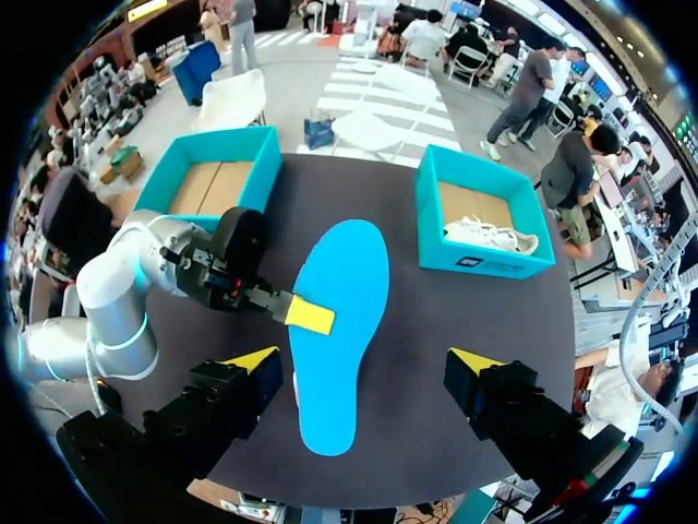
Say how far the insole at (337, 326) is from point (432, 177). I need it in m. 0.43
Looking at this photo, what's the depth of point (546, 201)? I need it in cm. 127
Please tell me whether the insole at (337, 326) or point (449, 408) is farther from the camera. point (449, 408)
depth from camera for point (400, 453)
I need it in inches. 16
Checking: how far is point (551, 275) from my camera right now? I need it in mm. 615
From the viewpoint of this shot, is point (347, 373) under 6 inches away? No.
